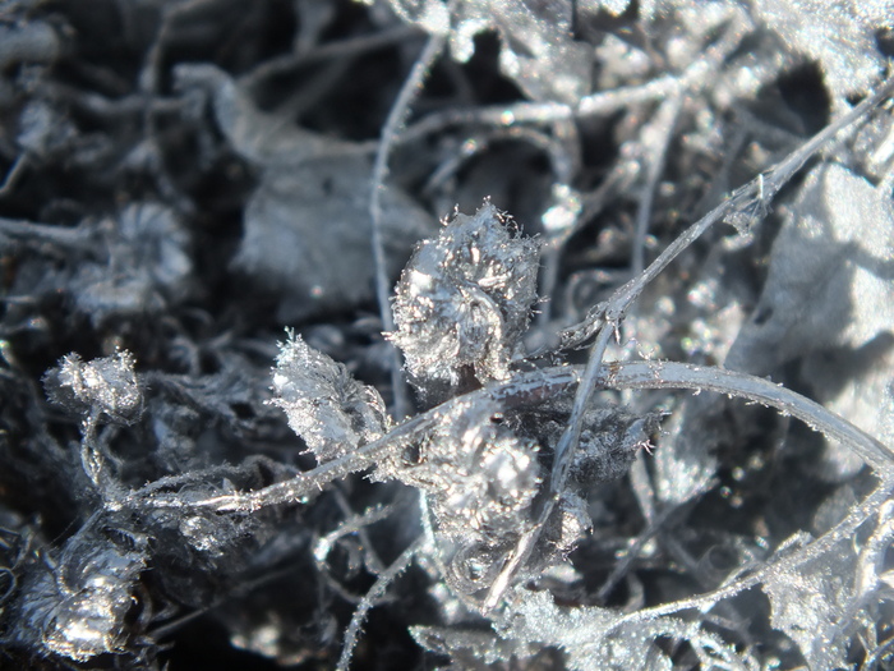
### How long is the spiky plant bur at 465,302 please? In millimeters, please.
11 mm.

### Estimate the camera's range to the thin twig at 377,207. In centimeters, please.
7.2 cm.

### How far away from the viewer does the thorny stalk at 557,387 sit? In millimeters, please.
55 mm.

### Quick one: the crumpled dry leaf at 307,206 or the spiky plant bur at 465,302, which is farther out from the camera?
The crumpled dry leaf.

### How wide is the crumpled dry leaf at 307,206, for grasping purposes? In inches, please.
0.5 in.

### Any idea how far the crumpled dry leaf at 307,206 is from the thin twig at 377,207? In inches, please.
0.3 in.

